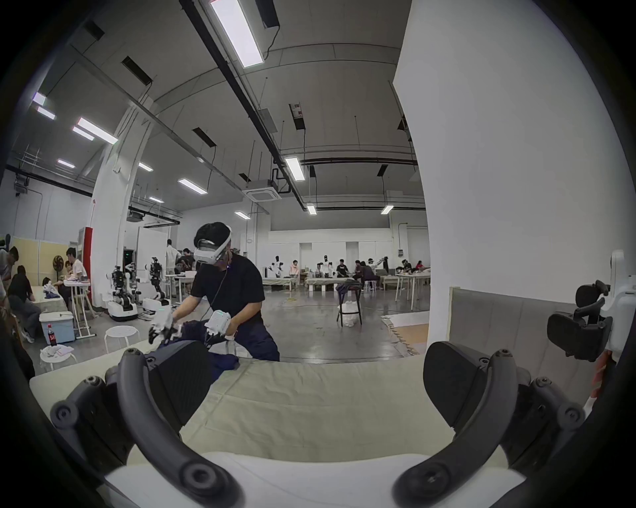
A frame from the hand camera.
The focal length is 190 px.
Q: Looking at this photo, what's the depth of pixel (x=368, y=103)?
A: 3.956 metres.
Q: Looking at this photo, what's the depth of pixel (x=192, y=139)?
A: 4.621 metres.
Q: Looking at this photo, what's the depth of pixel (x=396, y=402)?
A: 0.510 metres.
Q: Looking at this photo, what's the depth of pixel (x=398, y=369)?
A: 0.759 metres.
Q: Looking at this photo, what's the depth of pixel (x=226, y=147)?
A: 5.417 metres.
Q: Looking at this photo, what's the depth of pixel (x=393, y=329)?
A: 2.580 metres.
